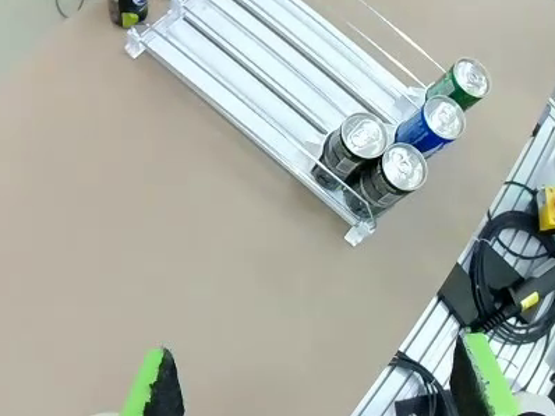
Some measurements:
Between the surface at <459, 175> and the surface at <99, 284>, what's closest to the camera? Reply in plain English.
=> the surface at <99, 284>
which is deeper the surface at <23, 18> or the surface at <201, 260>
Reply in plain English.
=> It's the surface at <23, 18>.
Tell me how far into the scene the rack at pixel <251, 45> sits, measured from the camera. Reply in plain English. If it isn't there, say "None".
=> That's 642 mm.
